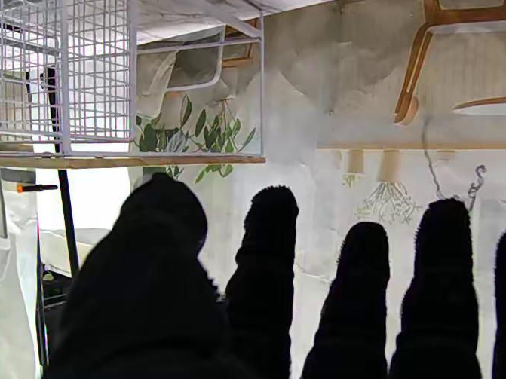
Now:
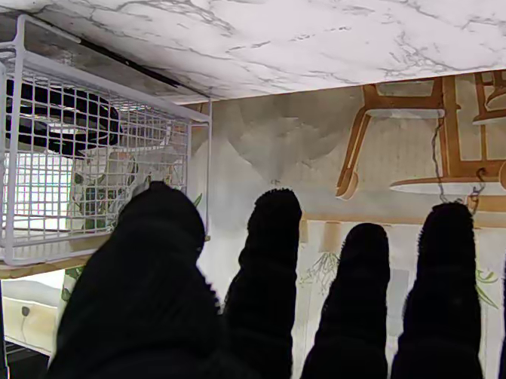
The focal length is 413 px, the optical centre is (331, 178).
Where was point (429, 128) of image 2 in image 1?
[500, 42]
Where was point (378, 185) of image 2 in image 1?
[441, 109]
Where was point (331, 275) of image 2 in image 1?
[387, 207]
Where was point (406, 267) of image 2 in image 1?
[471, 193]
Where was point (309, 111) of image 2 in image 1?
[364, 33]
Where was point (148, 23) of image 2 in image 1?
out of view
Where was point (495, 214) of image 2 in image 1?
out of view
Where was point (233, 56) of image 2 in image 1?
out of view
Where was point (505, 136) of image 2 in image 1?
out of view
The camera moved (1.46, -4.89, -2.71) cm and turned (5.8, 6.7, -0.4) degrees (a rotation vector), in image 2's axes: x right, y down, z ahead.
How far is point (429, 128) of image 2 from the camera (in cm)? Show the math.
Same point in image 1: (500, 42)
Lens distortion: small
Corrected for the turn = (500, 42) rotated by (-5.8, -6.7, 0.4) degrees = (443, 92)
Disparity in y = 92 - 128 = -36 px
Pixels from centre = 92 - 178 = -86 px
Depth = (focal length * move down - pixels from centre * move ahead) / disparity = (413 * (-4.89) - (-86) * (-2.71)) / (-36) = (-2019.57 - 233.06) / (-36) = -2252.63 / (-36) = 62.6 cm
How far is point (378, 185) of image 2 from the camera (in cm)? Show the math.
Same point in image 1: (441, 109)
Lens distortion: small
Corrected for the turn = (441, 109) rotated by (-5.8, -6.7, 0.4) degrees = (390, 153)
Disparity in y = 153 - 185 = -32 px
Pixels from centre = 153 - 178 = -25 px
Depth = (focal length * move down - pixels from centre * move ahead) / disparity = (413 * (-4.89) - (-25) * (-2.71)) / (-32) = (-2019.57 - 67.75) / (-32) = -2087.32 / (-32) = 65.2 cm
